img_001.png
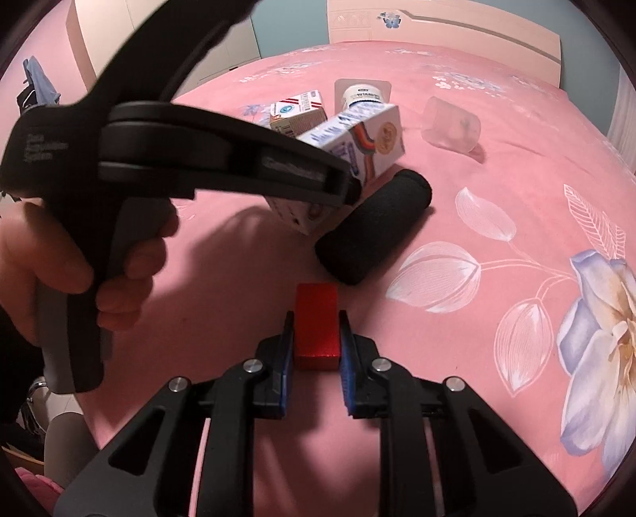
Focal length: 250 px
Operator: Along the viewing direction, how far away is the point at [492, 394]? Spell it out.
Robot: three inches
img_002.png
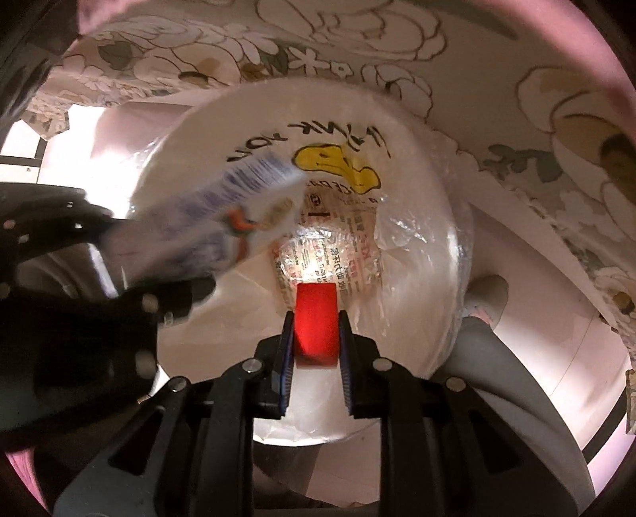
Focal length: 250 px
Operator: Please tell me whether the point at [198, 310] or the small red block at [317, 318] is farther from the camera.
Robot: the point at [198, 310]
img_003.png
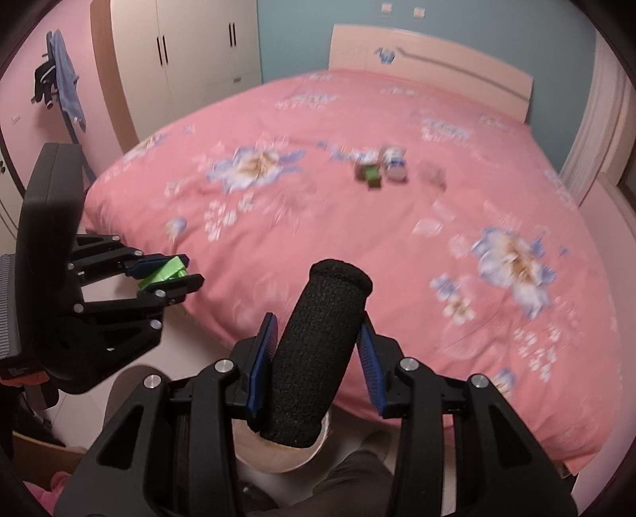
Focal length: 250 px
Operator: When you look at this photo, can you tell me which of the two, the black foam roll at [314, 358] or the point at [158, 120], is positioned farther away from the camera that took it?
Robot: the point at [158, 120]
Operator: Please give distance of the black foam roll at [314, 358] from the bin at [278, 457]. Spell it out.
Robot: twenty-three inches
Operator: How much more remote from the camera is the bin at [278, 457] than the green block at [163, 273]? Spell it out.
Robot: eleven inches
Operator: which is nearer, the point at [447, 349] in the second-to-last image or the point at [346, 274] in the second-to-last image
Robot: the point at [447, 349] in the second-to-last image
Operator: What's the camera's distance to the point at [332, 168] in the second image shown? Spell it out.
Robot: ten inches
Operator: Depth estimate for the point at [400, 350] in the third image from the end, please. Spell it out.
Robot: four inches
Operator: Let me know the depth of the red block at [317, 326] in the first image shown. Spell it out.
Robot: four inches
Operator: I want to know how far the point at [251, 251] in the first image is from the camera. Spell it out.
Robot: six inches
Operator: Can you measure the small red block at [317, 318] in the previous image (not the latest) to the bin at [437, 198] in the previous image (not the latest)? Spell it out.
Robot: three inches
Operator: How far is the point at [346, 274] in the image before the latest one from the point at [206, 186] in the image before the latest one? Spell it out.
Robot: twelve inches
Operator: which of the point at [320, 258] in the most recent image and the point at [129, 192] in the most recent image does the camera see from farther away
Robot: the point at [129, 192] in the most recent image
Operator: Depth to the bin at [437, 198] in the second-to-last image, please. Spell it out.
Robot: four inches
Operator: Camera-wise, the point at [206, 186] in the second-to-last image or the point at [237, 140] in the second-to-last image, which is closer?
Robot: the point at [206, 186] in the second-to-last image
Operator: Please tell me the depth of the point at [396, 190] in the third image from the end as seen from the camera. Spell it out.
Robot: six inches
